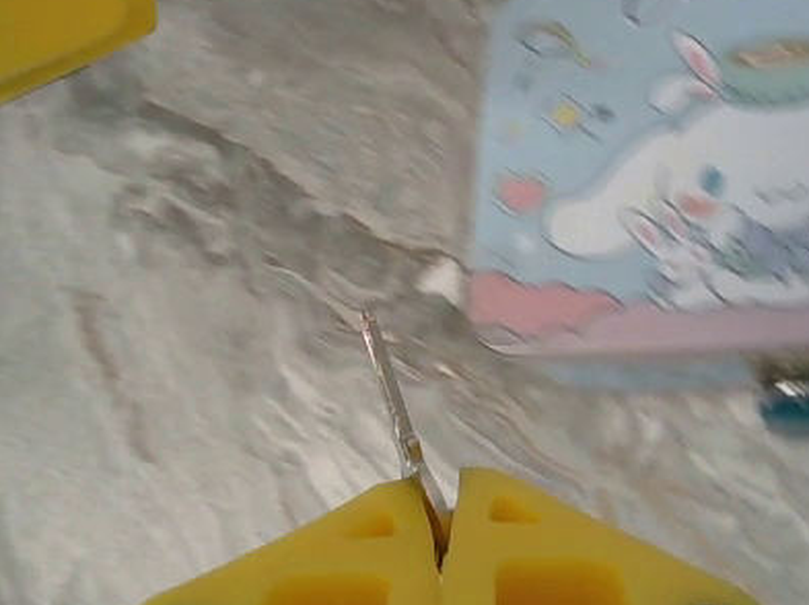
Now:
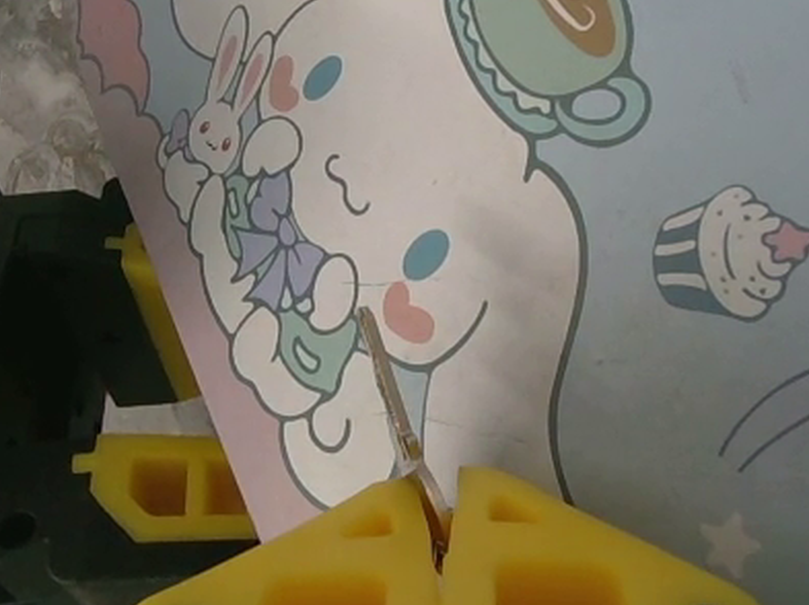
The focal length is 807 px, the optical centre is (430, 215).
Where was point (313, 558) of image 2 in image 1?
on the gripper
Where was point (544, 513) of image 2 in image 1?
on the gripper
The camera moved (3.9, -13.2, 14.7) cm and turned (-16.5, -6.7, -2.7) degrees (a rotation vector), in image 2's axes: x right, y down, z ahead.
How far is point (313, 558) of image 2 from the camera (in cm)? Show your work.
Same point in image 1: it moves with the camera, so can't triangulate
Depth ≈ 7.3 cm
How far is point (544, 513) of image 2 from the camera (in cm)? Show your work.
Same point in image 1: it moves with the camera, so can't triangulate
Depth ≈ 8.0 cm
